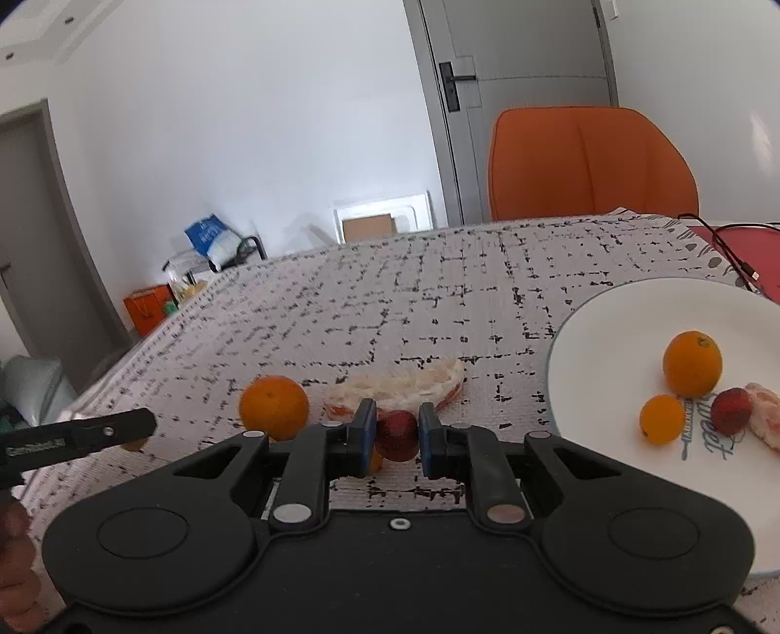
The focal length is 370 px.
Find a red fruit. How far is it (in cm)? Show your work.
Pixel: (396, 427)
Edge pixels: (396, 410), (396, 461)
Size in pixels = 461 − 410 = 51 px
Physical size ≈ 1.8 cm
Depth = focal length × physical size / size in pixels = 370 × 1.8 / 51 = 13.1 cm
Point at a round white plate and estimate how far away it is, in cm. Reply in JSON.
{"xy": [608, 348], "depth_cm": 18.3}
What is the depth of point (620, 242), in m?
0.33
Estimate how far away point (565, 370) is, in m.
0.16
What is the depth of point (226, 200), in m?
1.73
